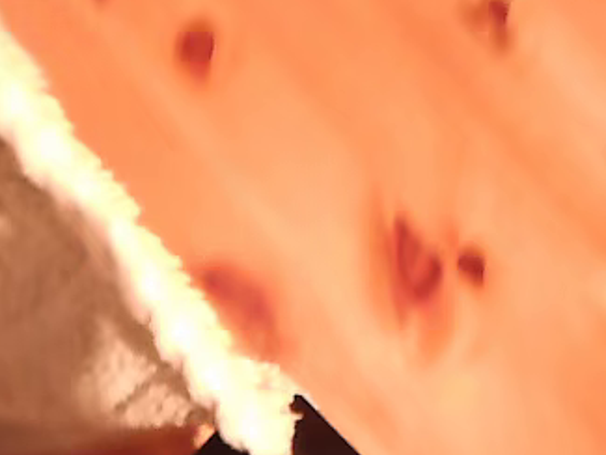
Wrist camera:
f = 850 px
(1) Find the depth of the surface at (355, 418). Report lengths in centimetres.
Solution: Approx. 34.0 centimetres.
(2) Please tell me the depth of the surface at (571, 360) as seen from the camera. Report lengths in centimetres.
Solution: Approx. 37.8 centimetres.
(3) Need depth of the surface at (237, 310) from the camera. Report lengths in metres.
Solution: Approx. 0.338 metres.
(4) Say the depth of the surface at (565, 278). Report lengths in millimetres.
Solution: Approx. 389 millimetres.
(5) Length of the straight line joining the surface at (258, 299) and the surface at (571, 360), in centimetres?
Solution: Approx. 14.3 centimetres.
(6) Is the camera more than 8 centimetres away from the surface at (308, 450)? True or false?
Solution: True.
